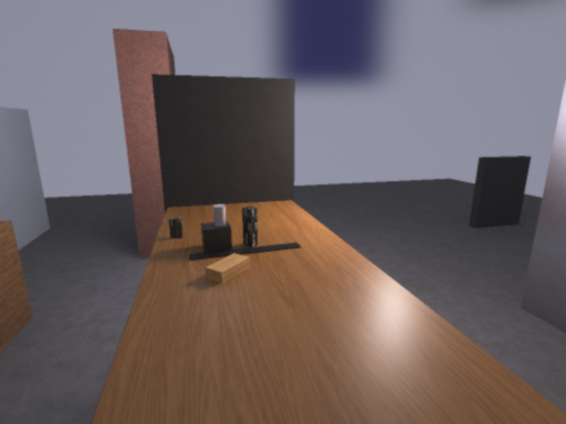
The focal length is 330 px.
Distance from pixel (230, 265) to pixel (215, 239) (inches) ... 6.2
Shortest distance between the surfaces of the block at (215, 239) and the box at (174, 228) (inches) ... 3.4
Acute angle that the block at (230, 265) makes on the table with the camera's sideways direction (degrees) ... 58
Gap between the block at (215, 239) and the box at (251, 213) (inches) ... 1.3
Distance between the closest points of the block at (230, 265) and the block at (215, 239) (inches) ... 3.5
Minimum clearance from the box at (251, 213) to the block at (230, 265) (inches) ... 4.2
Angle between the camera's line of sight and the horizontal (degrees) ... 15
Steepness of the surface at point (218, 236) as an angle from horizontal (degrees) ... 90
